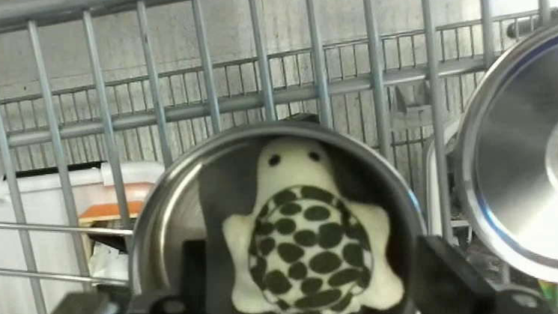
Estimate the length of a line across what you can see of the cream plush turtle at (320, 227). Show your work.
Real size ≈ 5.3 cm
Edge pixels: (228, 247), (387, 214)
Size in pixels = √((387 − 228)² + (247 − 214)²) = 162 px
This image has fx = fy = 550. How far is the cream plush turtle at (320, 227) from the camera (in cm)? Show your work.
Distance = focal length × real size ÷ size in pixels = 550 × 5.3 ÷ 162 = 18.0 cm
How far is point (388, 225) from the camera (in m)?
0.18
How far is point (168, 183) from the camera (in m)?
0.18
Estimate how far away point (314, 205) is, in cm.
18.1
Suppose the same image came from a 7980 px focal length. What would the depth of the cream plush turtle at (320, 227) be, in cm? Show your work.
Distance = focal length × real size ÷ size in pixels = 7980 × 5.3 ÷ 162 = 261.1 cm
